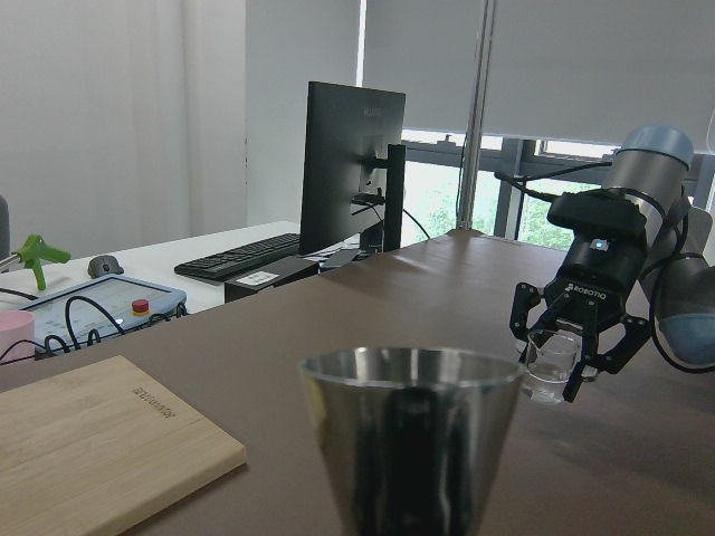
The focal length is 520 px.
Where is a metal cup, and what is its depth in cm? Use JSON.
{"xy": [410, 421], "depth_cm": 16.4}
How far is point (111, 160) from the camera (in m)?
2.539
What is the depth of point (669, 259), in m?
0.591
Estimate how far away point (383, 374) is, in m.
0.234
